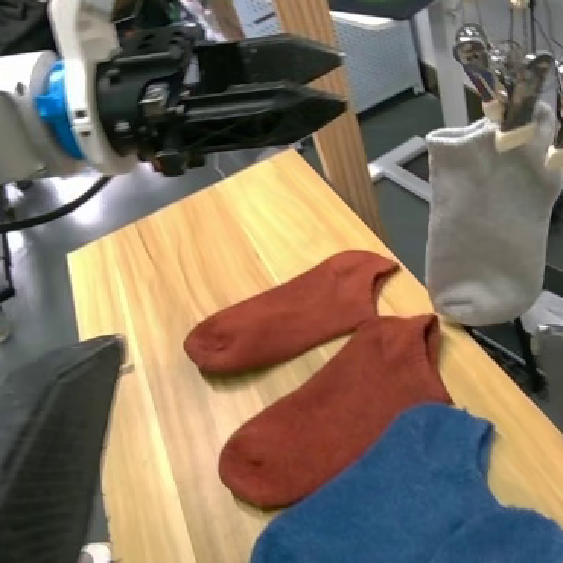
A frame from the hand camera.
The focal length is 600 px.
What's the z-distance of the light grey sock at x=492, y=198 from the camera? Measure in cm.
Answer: Looks like 35.2 cm.
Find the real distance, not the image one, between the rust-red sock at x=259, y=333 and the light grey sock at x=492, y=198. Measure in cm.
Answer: The distance is about 22.0 cm.
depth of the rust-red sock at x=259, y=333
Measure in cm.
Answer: 49.1 cm.
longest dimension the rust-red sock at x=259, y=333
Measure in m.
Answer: around 0.189 m
